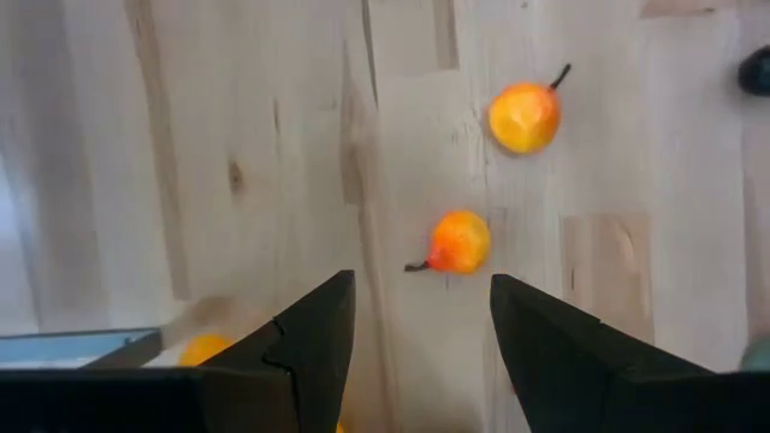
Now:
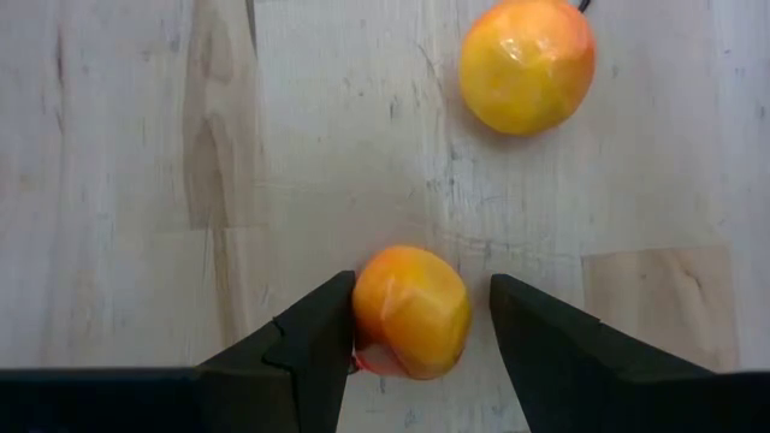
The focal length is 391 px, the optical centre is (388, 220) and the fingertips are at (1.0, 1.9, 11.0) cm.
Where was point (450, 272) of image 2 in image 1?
[483, 224]
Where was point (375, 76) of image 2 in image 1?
[444, 119]
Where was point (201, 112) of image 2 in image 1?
[349, 140]
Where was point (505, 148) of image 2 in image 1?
[516, 157]
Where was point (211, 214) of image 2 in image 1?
[356, 196]
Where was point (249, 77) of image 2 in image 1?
[374, 121]
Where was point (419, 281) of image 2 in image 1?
[468, 227]
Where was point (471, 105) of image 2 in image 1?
[495, 136]
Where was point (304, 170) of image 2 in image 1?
[405, 170]
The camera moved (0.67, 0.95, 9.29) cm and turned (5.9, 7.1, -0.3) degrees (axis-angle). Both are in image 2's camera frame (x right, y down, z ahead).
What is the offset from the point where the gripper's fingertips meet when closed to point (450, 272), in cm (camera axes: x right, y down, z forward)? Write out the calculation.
In image 1: (483, 224)
Lens distortion: small
With the camera's turn undone = (483, 224) rotated by (-5.9, -7.1, 0.3) degrees = (433, 264)
Parallax in x = 433 - 450 = -17 px
Pixels from centre = 433 - 388 = 45 px
Depth = (focal length * move right - pixels from centre * move ahead) / parallax = (391 * 0.67 - 45 * 9.29) / (-17) = (261.97 - 418.05) / (-17) = -156.08 / (-17) = 9.2 cm
Right of the camera = (x - centre x) * depth / focal length = (450 - 388) * 9.2 / 391 = 1.5 cm
Down from the camera = (y - centre y) * depth / focal length = (272 - 220) * 9.2 / 391 = 1.2 cm
Offset = (right, down, depth) - fingertips = (1.5, 1.2, 9.2) - (1.0, 1.9, 11.0) = (0.5, -0.7, -1.8) cm
Between the fingers? maybe
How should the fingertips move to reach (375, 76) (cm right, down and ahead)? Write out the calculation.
In image 1: (444, 119)
Lens distortion: small
With the camera's turn undone = (444, 119) rotated by (-5.9, -7.1, 0.3) degrees = (395, 162)
Parallax in y = 162 - 76 = 86 px
Pixels from centre = 162 - 220 = -58 px
Depth = (focal length * move down - pixels from centre * move ahead) / parallax = (391 * 0.95 - (-58) * 9.29) / 86 = (371.45 - (-538.82)) / 86 = 910.27 / 86 = 10.6 cm
Right of the camera = (x - centre x) * depth / focal length = (375 - 388) * 10.6 / 391 = -0.4 cm
Down from the camera = (y - centre y) * depth / focal length = (76 - 220) * 10.6 / 391 = -3.9 cm
Offset = (right, down, depth) - fingertips = (-0.4, -3.9, 10.6) - (1.0, 1.9, 11.0) = (-1.4, -5.8, -0.4) cm
Between the fingers? no
